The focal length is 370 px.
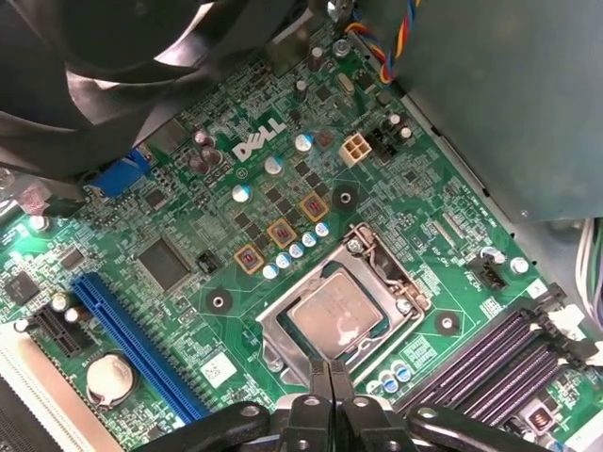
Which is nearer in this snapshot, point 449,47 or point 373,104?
point 449,47

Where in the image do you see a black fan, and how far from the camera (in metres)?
[142,56], 0.085 metres

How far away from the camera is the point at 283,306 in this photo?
0.160 metres

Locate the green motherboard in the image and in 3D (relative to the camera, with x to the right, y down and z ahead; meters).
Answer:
(188,216), at (-0.050, -0.007, 0.165)

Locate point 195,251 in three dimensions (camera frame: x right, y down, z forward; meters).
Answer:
(-0.047, 0.009, 0.165)

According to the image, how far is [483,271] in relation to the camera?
0.522 ft

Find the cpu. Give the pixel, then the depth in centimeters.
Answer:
(336, 318), 16.0 centimeters

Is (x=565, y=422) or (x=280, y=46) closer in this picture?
(x=280, y=46)

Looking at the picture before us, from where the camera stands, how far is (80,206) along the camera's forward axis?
0.532 ft

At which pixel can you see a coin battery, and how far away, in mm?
(111,377), 156 mm

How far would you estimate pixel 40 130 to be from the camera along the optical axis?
93mm

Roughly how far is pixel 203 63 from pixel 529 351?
0.581ft

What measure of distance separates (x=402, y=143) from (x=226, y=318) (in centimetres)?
11.1

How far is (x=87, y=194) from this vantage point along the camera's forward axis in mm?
163

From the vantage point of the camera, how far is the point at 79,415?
0.501 feet

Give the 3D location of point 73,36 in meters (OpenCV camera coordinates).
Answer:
(-0.042, -0.036, 0.068)

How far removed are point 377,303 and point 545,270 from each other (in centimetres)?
8.9

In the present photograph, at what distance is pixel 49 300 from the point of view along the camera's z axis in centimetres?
16.2

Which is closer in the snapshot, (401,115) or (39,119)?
(39,119)

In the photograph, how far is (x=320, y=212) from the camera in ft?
0.528

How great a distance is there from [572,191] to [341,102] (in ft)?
0.321
